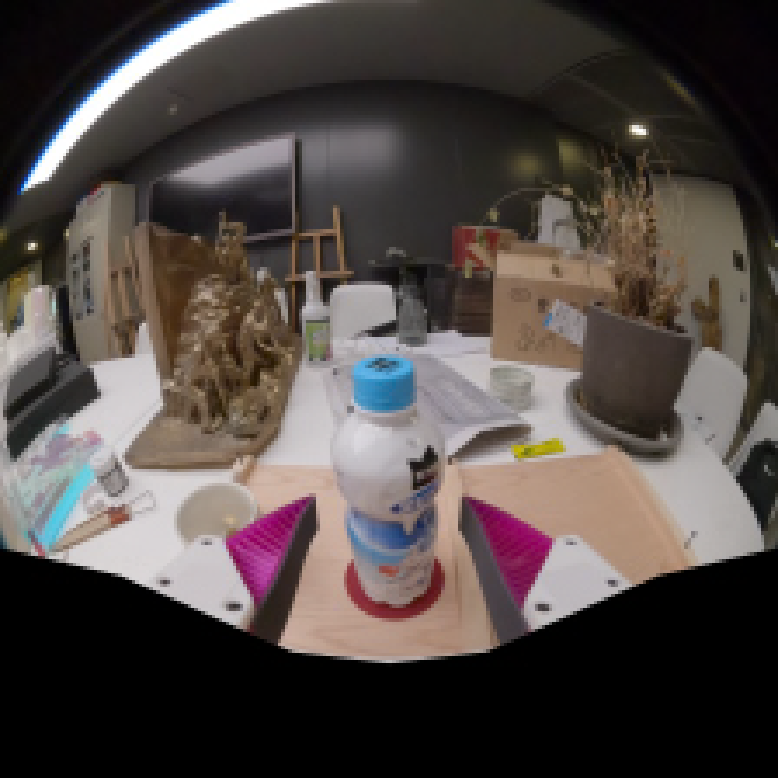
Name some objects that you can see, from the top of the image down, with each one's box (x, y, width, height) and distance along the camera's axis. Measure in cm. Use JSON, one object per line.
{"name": "bronze sculpture", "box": [125, 212, 177, 253], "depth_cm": 43.6}
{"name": "cardboard box", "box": [490, 247, 125, 121], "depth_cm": 64.9}
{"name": "small white bottle", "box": [302, 271, 31, 94], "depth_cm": 66.8}
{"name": "white bottle with blue cap", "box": [330, 354, 115, 254], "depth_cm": 13.7}
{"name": "white ceramic cup", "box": [490, 365, 45, 45], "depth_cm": 49.8}
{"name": "yellow packet", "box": [511, 438, 55, 20], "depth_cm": 40.1}
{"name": "wooden board", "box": [462, 448, 233, 136], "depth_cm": 29.7}
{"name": "wooden board", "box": [247, 465, 250, 195], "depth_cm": 19.7}
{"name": "white ceramic cup", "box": [177, 483, 80, 59], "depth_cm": 26.1}
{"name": "red round coaster", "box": [344, 559, 101, 59], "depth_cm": 23.2}

